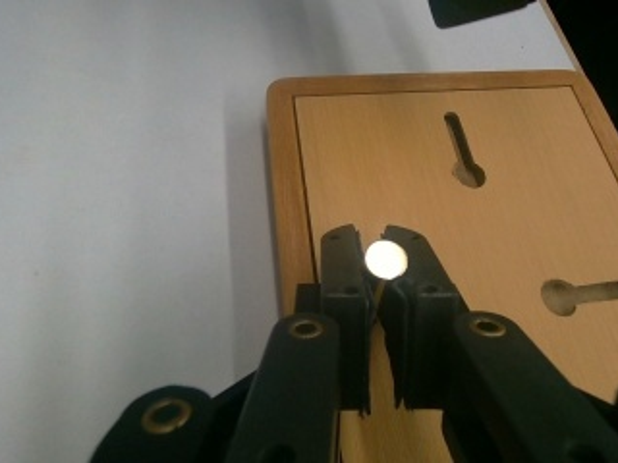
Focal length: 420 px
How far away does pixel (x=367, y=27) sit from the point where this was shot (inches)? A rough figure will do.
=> 9 inches
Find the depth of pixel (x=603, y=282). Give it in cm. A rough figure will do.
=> 10 centimeters
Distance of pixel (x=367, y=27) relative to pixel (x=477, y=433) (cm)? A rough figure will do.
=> 21 centimeters
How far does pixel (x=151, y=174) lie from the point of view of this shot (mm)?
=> 126 millimeters
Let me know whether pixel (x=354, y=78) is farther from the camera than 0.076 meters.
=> Yes
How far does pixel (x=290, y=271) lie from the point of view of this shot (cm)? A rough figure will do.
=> 10 centimeters
